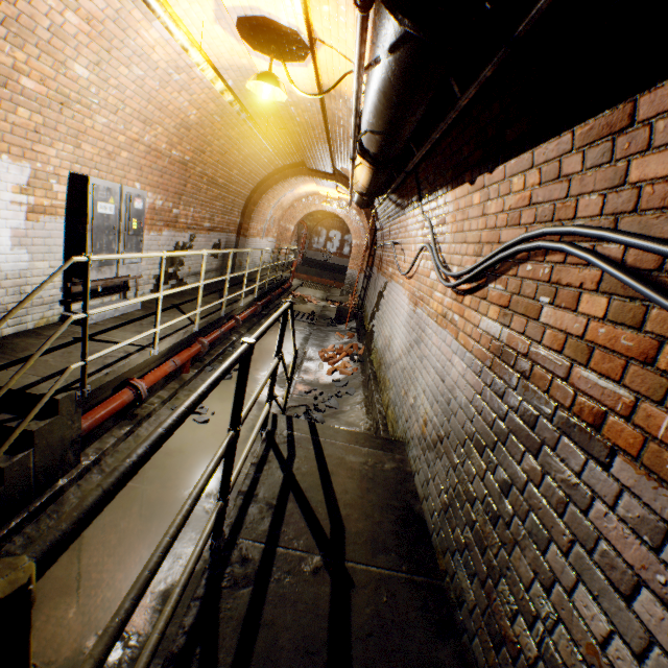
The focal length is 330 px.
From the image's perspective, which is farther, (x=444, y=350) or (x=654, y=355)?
(x=444, y=350)

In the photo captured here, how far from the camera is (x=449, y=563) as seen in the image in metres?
2.02

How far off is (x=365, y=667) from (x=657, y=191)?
222cm

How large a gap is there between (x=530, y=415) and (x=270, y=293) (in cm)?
1095

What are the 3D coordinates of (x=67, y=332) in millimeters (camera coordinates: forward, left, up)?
(4238, 3384, 20)

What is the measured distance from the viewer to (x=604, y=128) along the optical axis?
1.24 metres

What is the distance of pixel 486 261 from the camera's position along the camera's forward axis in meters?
2.13

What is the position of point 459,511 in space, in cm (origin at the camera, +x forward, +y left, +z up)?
(202, -76, -108)

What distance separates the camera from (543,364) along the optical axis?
1518 millimetres

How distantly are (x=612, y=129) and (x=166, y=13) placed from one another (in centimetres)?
359

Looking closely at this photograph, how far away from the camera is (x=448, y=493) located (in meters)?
2.23

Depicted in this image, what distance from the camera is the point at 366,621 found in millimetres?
1728

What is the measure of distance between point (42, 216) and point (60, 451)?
8.97ft

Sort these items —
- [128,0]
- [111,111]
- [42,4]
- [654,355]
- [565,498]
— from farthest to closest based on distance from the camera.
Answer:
[111,111] > [128,0] > [42,4] > [565,498] > [654,355]

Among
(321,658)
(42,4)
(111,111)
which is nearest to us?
(321,658)

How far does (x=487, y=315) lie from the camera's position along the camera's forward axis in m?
2.15

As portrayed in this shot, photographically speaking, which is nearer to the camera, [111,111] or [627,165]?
[627,165]

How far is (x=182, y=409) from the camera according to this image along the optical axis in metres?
1.00

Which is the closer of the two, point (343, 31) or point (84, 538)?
point (84, 538)

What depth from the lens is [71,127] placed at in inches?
151

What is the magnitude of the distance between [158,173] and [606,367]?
6699 millimetres

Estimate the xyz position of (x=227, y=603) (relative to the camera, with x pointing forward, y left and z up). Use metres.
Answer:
(1.66, 0.53, -1.34)

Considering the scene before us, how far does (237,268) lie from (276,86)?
827 cm
